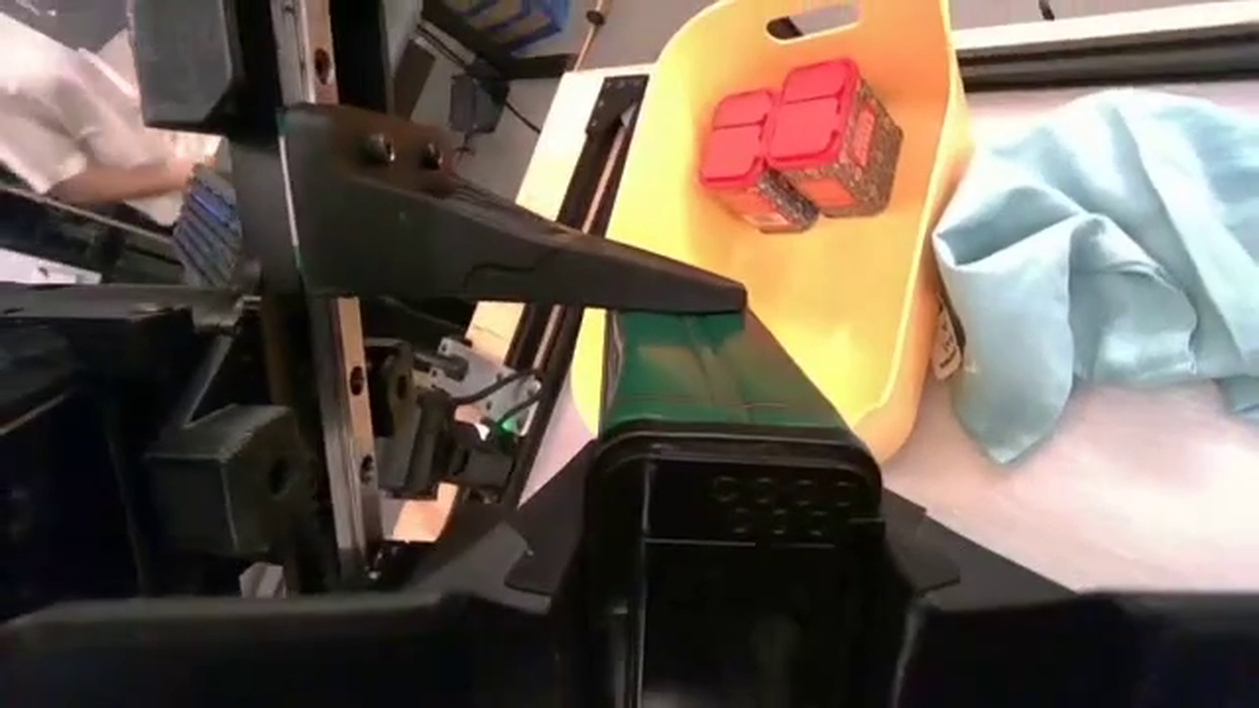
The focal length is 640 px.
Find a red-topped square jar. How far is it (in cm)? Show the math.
Position in the image: (750, 187)
Opposite edges: (724, 100), (770, 230)
Apparent size = sqrt((770 - 724)**2 + (230 - 100)**2) = 138 px
Actual size ~ 9.2 cm
Distance = focal length * actual size / apparent size = 640 * 9.2 / 138 = 42.7 cm
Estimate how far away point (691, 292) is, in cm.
11.8
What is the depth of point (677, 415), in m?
0.08
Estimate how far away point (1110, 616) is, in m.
0.04
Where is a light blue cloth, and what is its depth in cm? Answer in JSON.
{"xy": [1098, 229], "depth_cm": 29.6}
